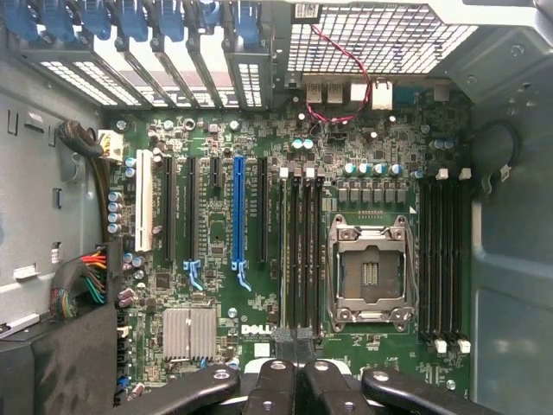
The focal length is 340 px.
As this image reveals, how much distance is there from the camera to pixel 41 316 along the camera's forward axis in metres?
0.222

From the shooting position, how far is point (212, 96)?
0.888ft

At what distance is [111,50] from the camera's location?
198 mm

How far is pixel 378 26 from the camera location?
0.202m

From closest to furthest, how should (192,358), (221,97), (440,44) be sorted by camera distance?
1. (440,44)
2. (221,97)
3. (192,358)

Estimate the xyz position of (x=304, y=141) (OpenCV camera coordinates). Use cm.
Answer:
(2.6, -6.3, 30.6)

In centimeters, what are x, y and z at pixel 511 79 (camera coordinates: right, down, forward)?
(15.2, -8.5, 21.6)

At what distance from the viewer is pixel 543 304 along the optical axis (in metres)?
0.226

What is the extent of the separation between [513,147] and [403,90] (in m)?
0.098

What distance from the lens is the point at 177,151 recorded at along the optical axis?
30.4cm

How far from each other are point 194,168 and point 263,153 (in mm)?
62

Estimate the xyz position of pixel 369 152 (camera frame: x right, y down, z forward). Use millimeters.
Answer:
(84, -53, 307)

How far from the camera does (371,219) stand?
1.002 ft

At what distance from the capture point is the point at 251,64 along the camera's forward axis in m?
0.209

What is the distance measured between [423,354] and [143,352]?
0.251 meters

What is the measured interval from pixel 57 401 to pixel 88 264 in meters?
0.095

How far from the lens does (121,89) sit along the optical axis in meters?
0.257

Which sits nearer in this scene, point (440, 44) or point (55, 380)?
point (55, 380)

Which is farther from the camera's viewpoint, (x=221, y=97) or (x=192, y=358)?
(x=192, y=358)

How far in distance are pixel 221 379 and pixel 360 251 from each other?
235 millimetres

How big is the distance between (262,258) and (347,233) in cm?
7.8

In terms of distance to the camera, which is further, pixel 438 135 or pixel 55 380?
pixel 438 135

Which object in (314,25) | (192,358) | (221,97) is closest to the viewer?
(314,25)
